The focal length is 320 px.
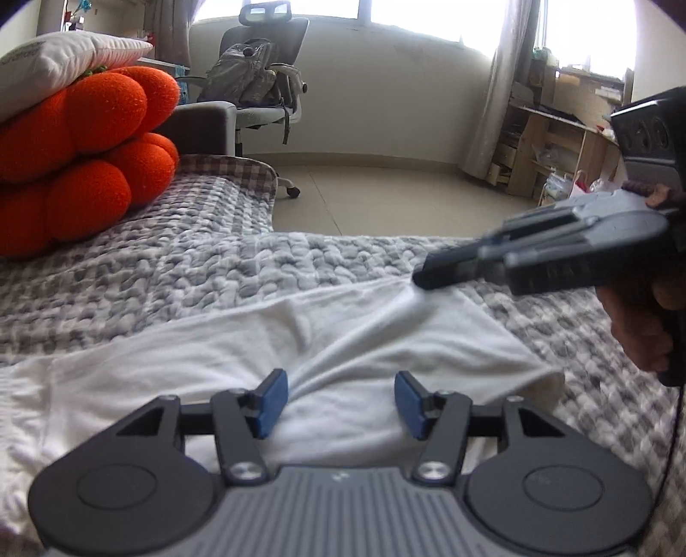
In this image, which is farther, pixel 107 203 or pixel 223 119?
pixel 223 119

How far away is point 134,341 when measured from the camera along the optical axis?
16.8 centimetres

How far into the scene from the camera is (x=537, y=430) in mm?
73

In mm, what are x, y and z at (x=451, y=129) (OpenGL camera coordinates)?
(846, 1302, -2067)

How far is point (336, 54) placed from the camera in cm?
163.0

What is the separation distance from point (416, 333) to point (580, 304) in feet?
0.69

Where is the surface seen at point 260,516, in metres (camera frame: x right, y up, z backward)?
(-0.014, -0.038, -0.046)

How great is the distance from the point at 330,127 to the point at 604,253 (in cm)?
218.4

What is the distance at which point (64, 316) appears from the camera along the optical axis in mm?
208

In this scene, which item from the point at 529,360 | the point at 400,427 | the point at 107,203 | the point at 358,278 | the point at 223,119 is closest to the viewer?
the point at 400,427

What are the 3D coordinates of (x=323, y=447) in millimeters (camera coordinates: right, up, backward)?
(-7, -64, -130)

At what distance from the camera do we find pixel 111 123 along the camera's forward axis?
0.937ft

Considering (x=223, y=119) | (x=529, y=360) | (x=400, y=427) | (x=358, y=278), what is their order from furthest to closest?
(x=223, y=119) → (x=358, y=278) → (x=529, y=360) → (x=400, y=427)

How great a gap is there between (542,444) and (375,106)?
2300 millimetres

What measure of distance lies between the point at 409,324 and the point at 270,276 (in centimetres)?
11.2

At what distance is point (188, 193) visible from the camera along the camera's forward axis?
0.46m

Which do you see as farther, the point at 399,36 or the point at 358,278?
the point at 399,36

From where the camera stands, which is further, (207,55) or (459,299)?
(207,55)

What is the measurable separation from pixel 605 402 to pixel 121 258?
0.45 meters

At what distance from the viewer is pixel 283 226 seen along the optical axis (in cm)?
125.8

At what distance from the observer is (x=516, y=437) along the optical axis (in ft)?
0.22

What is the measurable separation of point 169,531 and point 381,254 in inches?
11.15

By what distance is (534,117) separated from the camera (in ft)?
5.66
